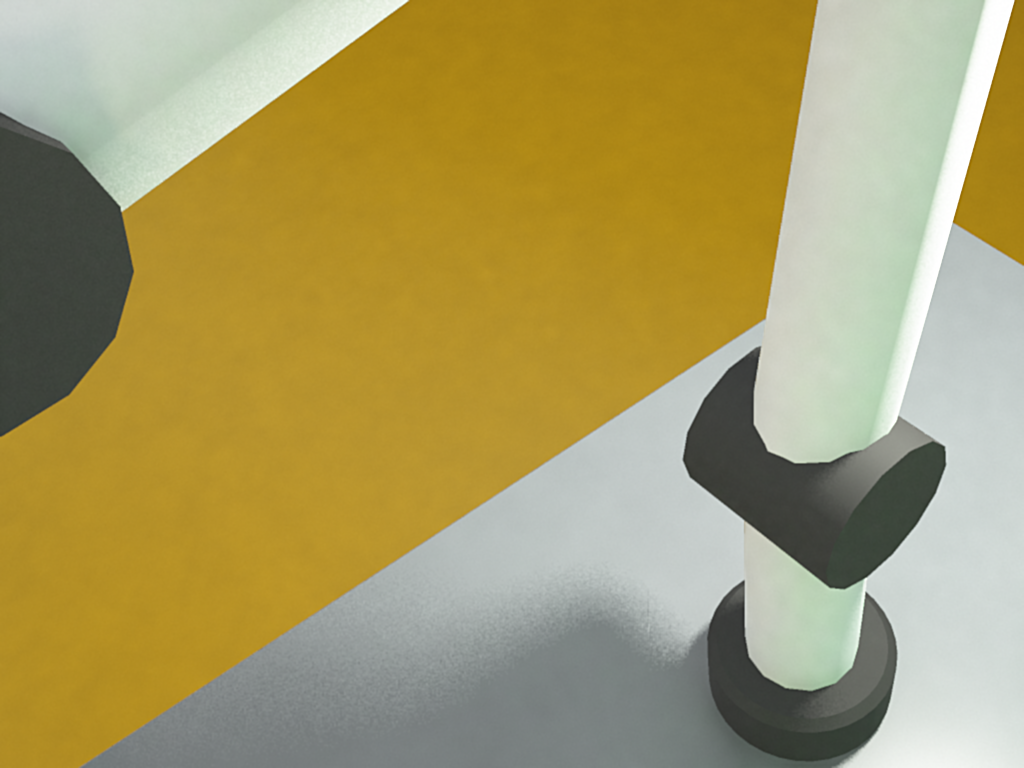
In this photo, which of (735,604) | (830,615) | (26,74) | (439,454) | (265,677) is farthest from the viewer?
(439,454)

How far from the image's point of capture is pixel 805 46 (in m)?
2.127

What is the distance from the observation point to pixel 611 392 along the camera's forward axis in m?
1.669

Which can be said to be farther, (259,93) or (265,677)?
(265,677)

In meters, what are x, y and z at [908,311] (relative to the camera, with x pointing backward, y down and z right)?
(-0.334, -0.020, 0.110)

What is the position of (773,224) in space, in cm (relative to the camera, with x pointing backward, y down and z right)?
(-184.1, -24.5, 40.1)

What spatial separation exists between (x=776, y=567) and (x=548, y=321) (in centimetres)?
136.8

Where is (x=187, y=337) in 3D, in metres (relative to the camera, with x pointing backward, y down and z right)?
(-1.873, -0.073, -0.506)

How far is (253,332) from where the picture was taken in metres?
1.858

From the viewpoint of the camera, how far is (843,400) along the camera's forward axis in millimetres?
352

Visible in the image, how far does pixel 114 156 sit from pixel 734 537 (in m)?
0.425

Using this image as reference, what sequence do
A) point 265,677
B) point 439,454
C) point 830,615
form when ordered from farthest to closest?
point 439,454
point 265,677
point 830,615

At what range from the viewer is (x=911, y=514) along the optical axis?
1.304 ft

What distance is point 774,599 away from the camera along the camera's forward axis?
0.436 metres

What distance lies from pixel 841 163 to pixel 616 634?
29.7 cm

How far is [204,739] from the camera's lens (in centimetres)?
54.2

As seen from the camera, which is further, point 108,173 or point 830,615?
point 830,615

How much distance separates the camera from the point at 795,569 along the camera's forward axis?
16.28 inches

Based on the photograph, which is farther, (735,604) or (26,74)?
(735,604)

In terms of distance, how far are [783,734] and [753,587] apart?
0.072 metres

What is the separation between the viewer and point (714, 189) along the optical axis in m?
1.914

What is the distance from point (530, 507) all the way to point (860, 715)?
193 mm

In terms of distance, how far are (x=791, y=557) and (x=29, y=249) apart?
10.80 inches
